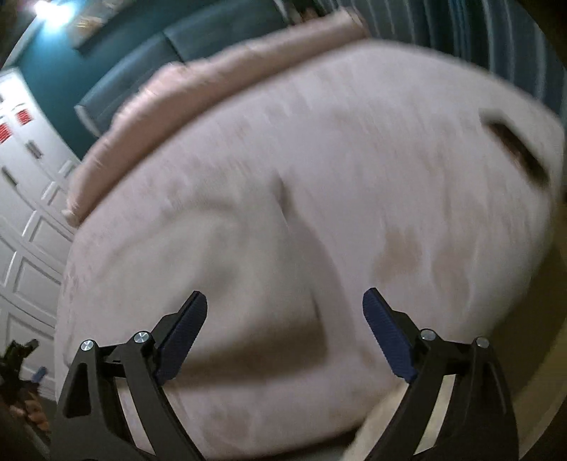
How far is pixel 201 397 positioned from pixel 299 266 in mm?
186

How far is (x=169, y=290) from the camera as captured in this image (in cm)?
26.4

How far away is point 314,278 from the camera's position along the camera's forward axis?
0.211 m

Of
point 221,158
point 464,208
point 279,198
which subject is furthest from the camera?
point 221,158

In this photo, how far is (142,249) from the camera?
14.00 inches

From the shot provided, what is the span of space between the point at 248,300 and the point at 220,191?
203 mm

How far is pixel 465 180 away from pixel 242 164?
1.170 feet

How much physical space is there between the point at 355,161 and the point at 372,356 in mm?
241

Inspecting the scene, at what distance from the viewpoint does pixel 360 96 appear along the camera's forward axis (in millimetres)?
387

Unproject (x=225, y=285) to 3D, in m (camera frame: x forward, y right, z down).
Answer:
(0.242, -0.068, 0.064)

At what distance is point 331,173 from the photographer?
0.284 meters

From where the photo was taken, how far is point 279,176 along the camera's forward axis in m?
0.318

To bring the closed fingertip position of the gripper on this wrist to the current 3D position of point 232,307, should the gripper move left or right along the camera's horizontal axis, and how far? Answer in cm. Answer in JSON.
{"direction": "left", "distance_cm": 5.7}

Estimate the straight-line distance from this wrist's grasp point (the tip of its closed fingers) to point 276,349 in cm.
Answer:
9.3

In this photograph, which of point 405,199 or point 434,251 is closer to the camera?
point 434,251

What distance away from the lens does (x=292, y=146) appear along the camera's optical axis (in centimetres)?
35.2

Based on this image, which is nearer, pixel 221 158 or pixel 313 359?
pixel 313 359

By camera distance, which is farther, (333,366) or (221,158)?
(221,158)

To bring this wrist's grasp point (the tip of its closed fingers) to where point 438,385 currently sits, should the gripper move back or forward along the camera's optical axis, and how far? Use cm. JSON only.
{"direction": "back", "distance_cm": 8.6}

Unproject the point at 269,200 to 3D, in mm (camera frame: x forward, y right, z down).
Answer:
(296, -20, -42)

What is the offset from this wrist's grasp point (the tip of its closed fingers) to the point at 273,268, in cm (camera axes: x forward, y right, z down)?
(10.4, -1.2, 0.4)

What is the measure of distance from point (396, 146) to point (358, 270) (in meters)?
0.198

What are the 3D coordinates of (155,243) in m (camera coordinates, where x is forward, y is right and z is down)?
(0.344, -0.231, 0.022)

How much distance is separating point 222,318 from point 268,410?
4.42 inches

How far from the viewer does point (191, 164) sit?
1.532ft

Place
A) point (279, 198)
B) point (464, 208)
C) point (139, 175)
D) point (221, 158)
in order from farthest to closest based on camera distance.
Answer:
point (139, 175) → point (221, 158) → point (279, 198) → point (464, 208)

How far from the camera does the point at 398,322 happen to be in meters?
0.081
